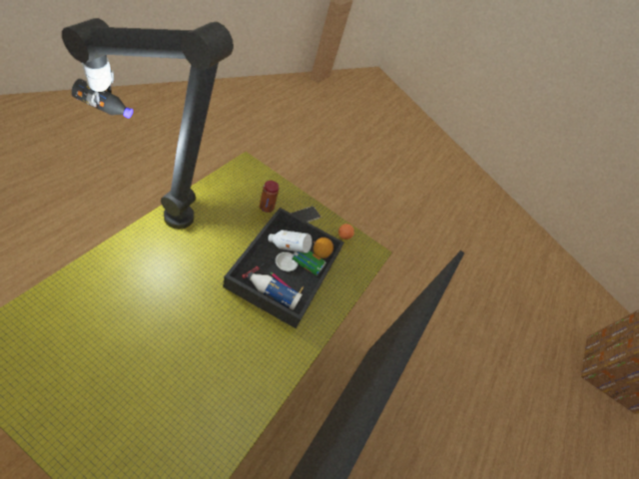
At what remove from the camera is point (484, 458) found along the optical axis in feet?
6.743

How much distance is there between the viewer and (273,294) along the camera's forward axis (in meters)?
1.360

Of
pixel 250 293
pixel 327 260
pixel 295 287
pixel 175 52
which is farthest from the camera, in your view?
pixel 327 260

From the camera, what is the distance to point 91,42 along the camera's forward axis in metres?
0.980

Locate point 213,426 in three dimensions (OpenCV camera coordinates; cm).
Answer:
(-30.3, 53.4, 110.8)

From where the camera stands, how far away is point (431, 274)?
274.6 cm

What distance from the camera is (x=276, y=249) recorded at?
1.538 m

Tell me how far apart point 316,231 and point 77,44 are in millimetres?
955

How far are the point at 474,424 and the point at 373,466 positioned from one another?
0.657 meters

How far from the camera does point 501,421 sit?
7.245 ft

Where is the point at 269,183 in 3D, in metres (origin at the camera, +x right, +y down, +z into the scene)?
(-0.203, -0.227, 1.563)

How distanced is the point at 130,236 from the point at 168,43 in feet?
2.411

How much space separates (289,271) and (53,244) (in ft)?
4.943

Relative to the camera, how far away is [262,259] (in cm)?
149.2

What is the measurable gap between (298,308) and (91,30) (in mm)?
1017

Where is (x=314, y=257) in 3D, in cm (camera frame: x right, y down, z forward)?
(-2.1, 7.0, 146.5)

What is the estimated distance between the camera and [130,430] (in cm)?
105.1

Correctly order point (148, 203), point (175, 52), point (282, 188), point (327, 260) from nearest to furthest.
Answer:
point (175, 52) → point (327, 260) → point (282, 188) → point (148, 203)

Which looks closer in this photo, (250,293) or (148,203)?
(250,293)

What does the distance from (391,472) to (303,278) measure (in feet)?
3.754

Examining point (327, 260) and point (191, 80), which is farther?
point (327, 260)

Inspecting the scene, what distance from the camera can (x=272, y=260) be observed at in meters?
1.502
